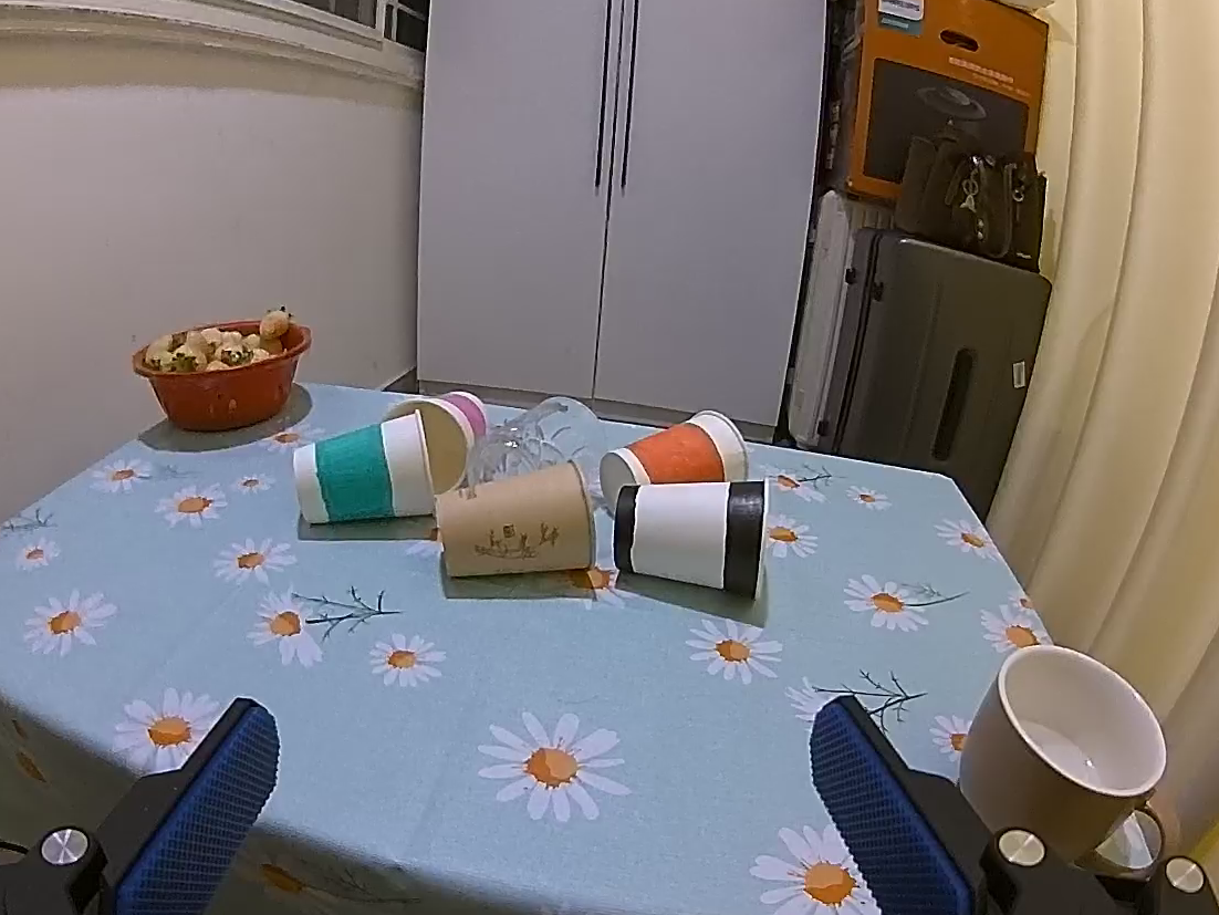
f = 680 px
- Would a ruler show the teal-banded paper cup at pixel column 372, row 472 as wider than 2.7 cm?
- yep
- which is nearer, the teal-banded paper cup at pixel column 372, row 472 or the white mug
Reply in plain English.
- In the comparison between the teal-banded paper cup at pixel column 372, row 472 and the white mug, the closer to the camera is the white mug.
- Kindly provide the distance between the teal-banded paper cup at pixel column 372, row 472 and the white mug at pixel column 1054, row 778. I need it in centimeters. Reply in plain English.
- The segment joining the teal-banded paper cup at pixel column 372, row 472 and the white mug at pixel column 1054, row 778 has a length of 41.6 cm.
